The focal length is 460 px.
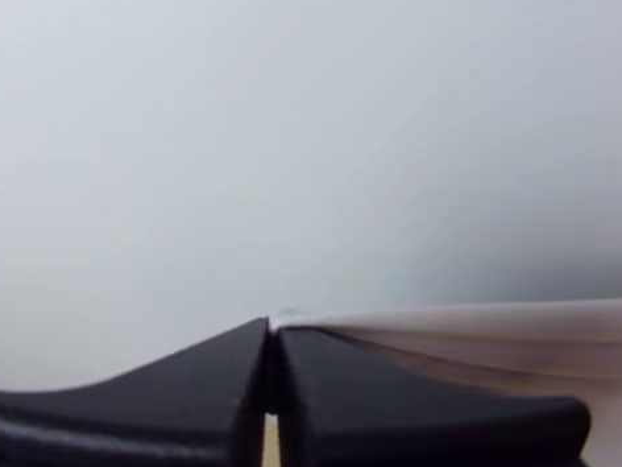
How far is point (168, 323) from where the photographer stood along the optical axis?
51.1cm

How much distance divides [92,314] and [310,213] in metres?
0.306

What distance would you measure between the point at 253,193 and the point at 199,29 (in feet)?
0.535

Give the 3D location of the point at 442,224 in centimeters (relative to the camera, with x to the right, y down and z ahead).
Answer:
(12.6, -0.7, 42.7)

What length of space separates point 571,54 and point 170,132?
385mm

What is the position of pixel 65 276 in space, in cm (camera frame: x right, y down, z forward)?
(-29.4, 5.5, 49.3)

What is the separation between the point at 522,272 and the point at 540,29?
0.242 m

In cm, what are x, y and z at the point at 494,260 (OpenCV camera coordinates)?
(18.8, 2.9, 43.9)

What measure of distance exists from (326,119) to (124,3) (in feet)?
0.717

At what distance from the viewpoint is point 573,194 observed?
400 mm

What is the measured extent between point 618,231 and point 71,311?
651 mm

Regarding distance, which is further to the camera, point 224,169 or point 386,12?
point 224,169

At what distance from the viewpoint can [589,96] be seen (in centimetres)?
35.7

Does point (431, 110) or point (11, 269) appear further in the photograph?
point (11, 269)

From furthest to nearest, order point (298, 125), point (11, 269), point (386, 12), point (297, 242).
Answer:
point (11, 269) → point (297, 242) → point (298, 125) → point (386, 12)

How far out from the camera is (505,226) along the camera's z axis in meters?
0.422

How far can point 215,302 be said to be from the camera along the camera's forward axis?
0.490 m

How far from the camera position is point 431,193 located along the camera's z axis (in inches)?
16.34

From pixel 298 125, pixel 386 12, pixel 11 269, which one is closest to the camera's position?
pixel 386 12

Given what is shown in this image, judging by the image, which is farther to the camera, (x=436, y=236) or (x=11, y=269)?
(x=11, y=269)

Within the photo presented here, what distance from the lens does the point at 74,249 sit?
18.72 inches

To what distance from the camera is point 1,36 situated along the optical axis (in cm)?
36.5

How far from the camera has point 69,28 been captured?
365mm
